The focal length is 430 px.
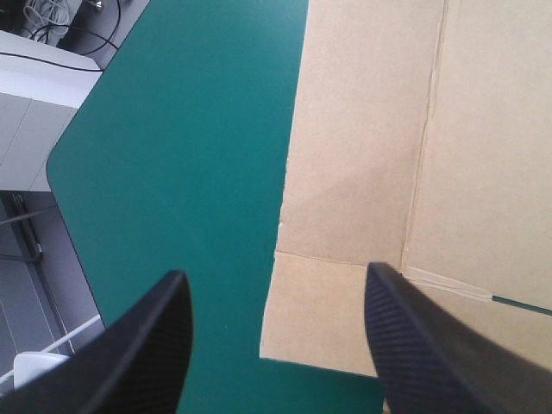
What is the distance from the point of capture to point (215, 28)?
17.40 inches

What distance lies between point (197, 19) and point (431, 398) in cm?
45.1

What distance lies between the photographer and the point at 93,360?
7.5 cm

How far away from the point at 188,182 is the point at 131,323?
0.37m

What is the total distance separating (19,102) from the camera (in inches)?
53.67

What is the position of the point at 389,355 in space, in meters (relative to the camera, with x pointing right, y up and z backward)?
(0.027, -0.039, -0.100)

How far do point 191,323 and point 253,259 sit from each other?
0.942 ft

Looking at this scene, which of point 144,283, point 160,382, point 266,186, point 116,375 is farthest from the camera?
point 144,283

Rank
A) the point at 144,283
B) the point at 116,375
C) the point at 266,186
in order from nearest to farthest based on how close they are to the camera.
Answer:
the point at 116,375 < the point at 266,186 < the point at 144,283

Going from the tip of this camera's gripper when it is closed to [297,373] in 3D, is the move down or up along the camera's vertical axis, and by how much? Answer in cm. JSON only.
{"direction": "down", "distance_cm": 13.0}

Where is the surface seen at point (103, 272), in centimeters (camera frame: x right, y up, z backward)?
(-20.8, -10.6, -52.6)

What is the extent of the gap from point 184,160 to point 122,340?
387 mm

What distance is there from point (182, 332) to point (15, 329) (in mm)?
2249

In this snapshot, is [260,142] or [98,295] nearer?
[260,142]

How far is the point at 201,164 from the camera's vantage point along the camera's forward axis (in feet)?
1.46

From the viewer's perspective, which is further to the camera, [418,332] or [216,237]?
[216,237]

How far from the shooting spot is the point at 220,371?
417mm

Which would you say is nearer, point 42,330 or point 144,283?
point 144,283

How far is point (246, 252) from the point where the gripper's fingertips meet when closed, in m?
0.29

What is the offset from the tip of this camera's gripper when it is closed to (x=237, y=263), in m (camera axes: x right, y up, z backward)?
(-0.035, -0.044, -0.291)

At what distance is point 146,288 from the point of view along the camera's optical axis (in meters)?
0.48

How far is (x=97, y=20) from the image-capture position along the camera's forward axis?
1772mm

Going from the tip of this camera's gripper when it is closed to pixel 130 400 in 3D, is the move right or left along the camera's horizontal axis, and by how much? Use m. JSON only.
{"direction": "left", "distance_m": 0.026}

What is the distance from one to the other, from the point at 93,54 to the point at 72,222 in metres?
1.43

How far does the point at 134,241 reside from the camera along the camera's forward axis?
0.50 metres

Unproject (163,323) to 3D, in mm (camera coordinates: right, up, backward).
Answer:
(-24, -30, -93)

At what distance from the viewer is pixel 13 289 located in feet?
6.66
